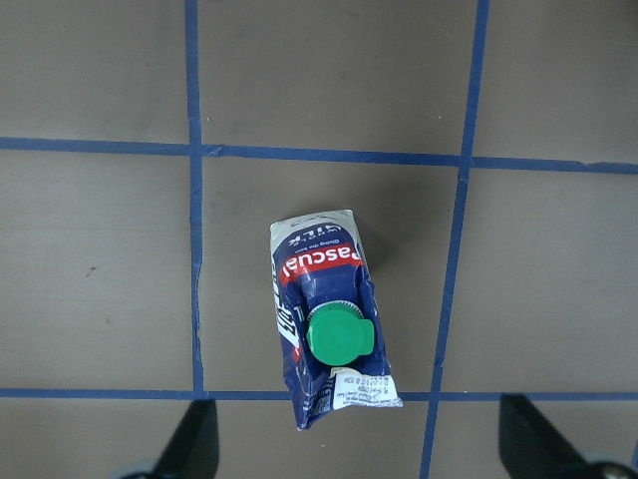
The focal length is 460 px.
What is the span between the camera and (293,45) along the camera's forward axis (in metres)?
0.38

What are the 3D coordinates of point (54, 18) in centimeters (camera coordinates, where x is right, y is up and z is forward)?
(-21.1, 17.5, 36.4)

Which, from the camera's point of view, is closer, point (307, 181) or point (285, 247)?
point (285, 247)

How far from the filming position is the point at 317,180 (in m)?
0.41

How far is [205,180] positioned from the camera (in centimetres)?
40.4

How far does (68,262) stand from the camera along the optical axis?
416 millimetres

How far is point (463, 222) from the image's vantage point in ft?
1.40

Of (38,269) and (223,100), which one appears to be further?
(38,269)

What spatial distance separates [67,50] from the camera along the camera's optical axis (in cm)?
37.1

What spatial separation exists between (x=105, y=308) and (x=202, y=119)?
19.7 centimetres

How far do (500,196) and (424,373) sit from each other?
190 mm

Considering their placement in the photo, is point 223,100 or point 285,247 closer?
point 285,247

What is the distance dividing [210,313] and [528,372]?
32.5cm

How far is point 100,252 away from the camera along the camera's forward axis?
415 millimetres

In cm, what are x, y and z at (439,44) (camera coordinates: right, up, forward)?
(9.8, 16.2, 38.5)

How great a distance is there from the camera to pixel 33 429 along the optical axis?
0.46m

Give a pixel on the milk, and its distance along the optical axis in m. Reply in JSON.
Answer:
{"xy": [324, 320], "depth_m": 0.240}

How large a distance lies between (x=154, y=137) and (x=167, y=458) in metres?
0.33
